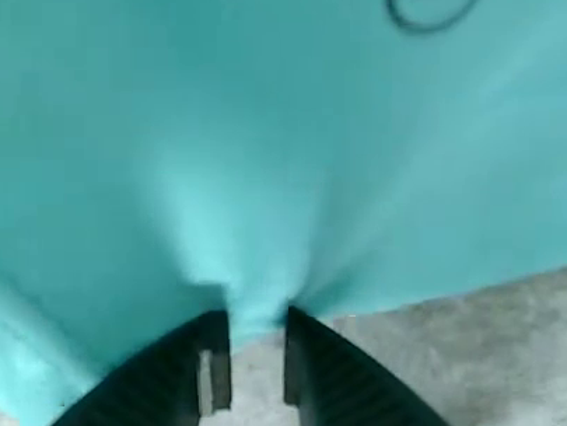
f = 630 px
- Which object, the spot at (370, 210) or the teal shirt @ (238, 102), has more distance to the camera?
- The spot at (370, 210) is further away.
- What's the z-distance of the spot at (398, 133) from the camera in m?
- It's 0.107 m away.
- Is it more than 0.07 m from the camera to the spot at (210, 125)? Reply YES or NO.
- YES
- Between the spot at (342, 265) and the teal shirt @ (238, 102), what's the distance in m?
- Roughly 0.044 m.
